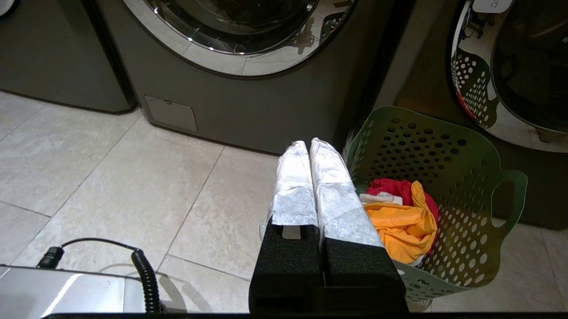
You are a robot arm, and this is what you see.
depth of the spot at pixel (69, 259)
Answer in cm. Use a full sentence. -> Measured from the camera, the spot at pixel (69, 259) is 72.8 centimeters away.
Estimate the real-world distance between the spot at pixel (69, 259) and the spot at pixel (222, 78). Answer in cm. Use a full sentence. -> Taking depth into account, the spot at pixel (69, 259) and the spot at pixel (222, 78) are 61.3 centimeters apart.
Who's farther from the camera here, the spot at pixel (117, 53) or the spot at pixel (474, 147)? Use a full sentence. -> Of the spot at pixel (117, 53) and the spot at pixel (474, 147), the one farther from the camera is the spot at pixel (117, 53).
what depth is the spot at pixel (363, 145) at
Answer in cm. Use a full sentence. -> The distance between the lens and the spot at pixel (363, 145) is 72.8 centimeters.
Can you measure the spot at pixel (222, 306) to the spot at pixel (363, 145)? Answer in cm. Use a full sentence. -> Measured point to point, the spot at pixel (222, 306) and the spot at pixel (363, 145) are 52.5 centimeters apart.
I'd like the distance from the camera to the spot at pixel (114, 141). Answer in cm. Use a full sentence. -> The spot at pixel (114, 141) appears at a camera distance of 97.6 centimeters.
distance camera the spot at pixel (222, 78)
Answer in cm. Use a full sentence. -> In camera coordinates, the spot at pixel (222, 78) has a depth of 76.8 centimeters.
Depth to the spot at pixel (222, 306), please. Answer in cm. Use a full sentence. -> Along the camera's viewing axis, the spot at pixel (222, 306) is 68.6 centimeters out.
